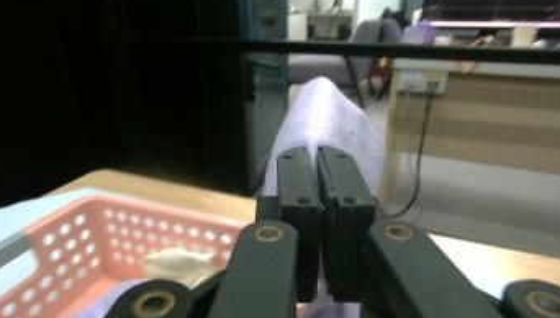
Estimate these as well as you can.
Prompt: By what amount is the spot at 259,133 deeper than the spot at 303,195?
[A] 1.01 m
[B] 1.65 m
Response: B

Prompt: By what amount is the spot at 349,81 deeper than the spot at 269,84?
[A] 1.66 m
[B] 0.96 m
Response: A

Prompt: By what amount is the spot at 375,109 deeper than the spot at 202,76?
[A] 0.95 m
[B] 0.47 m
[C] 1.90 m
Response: C

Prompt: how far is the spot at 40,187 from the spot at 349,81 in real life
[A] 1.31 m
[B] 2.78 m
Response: B

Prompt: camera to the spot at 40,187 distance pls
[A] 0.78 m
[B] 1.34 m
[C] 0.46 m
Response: B

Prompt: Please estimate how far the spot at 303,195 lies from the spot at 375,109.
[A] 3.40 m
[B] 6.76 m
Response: A

